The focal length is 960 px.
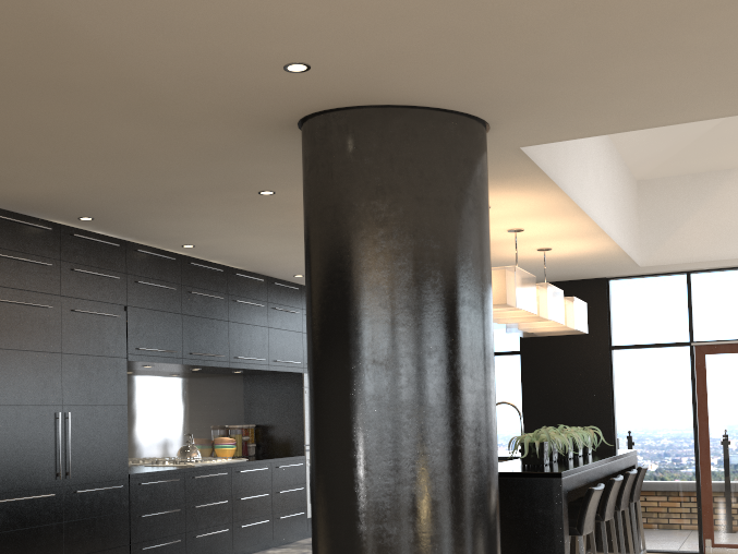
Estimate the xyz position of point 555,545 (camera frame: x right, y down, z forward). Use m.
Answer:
(1.03, 1.49, 5.31)

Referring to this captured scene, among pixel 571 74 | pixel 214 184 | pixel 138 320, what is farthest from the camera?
pixel 138 320

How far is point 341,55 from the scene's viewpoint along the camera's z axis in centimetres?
364

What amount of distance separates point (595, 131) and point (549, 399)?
219 inches

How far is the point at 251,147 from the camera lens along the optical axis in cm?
478

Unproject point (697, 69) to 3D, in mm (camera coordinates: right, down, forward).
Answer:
(1283, -807, 3979)

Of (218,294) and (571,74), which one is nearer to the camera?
(571,74)

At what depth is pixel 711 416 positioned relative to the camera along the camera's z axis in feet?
30.7

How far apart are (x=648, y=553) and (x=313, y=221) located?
6.62 meters

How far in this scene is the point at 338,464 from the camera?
4046 millimetres

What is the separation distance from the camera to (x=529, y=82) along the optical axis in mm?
4032

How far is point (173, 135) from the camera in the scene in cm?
452

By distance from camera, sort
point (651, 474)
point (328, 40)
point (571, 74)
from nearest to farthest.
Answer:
point (328, 40) → point (571, 74) → point (651, 474)

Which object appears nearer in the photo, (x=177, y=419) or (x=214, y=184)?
(x=214, y=184)

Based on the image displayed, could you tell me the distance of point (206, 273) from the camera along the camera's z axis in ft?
26.0

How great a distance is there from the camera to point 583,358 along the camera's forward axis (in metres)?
9.86

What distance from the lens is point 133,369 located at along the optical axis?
794 centimetres

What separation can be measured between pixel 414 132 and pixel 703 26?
122 centimetres

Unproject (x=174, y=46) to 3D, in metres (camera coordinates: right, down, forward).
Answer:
(-0.69, -0.82, 3.47)

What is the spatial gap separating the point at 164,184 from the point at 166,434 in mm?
3551

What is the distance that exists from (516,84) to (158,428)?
529cm

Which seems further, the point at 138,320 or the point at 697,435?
the point at 697,435

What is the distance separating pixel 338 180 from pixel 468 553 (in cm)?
170
